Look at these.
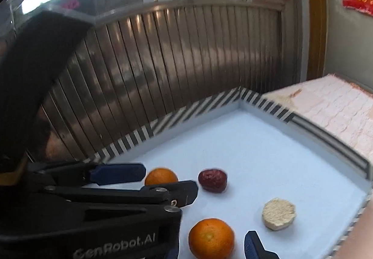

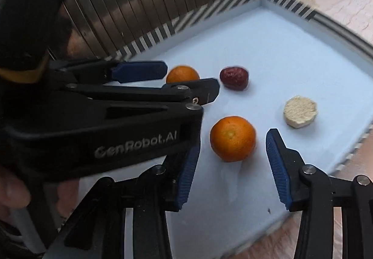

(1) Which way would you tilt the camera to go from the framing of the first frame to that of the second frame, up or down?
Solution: down
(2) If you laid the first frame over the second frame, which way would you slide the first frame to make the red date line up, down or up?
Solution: up
